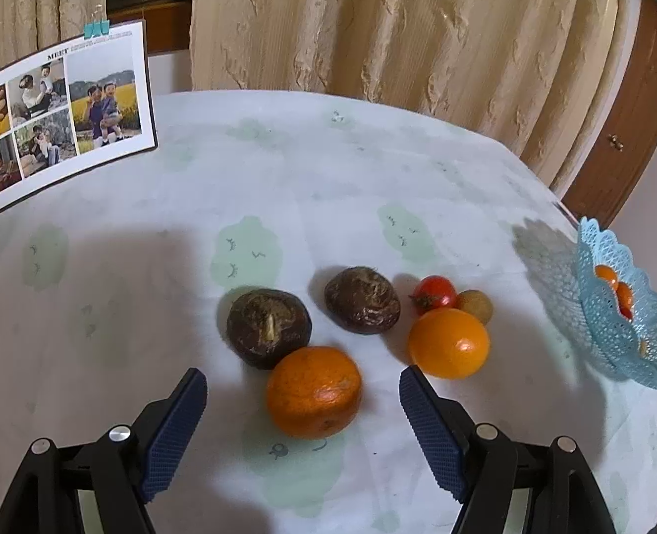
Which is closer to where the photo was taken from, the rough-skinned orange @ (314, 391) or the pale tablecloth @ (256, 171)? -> The rough-skinned orange.
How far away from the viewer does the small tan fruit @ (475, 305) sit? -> 16.4cm.
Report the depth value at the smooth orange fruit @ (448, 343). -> 13.2cm.
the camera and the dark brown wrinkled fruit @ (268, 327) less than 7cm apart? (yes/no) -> No.
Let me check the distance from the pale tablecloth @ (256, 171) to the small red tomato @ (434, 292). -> 17.2cm.
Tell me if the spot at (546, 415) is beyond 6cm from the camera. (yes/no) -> Yes.
